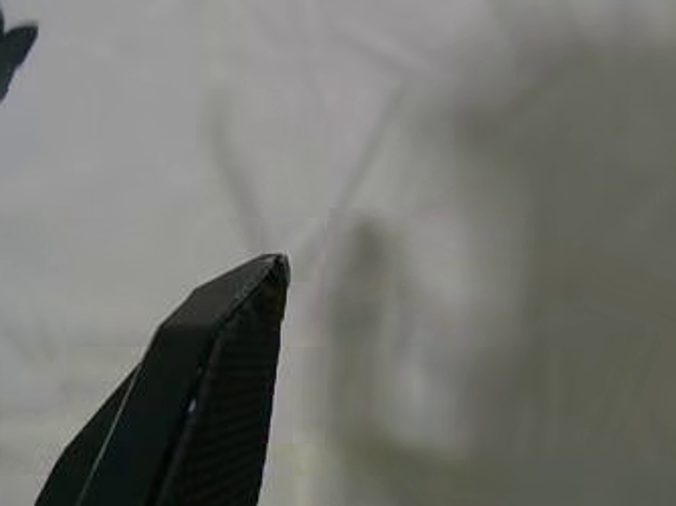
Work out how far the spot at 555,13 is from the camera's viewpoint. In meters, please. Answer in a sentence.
The spot at 555,13 is at a depth of 0.191 meters.

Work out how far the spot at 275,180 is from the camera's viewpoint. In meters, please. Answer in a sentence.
The spot at 275,180 is at a depth of 0.183 meters.

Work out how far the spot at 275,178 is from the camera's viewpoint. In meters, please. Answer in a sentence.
The spot at 275,178 is at a depth of 0.183 meters.

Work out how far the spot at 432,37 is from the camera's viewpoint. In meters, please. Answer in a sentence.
The spot at 432,37 is at a depth of 0.188 meters.

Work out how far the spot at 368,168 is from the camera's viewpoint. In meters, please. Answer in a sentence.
The spot at 368,168 is at a depth of 0.184 meters.

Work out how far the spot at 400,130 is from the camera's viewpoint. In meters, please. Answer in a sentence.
The spot at 400,130 is at a depth of 0.185 meters.

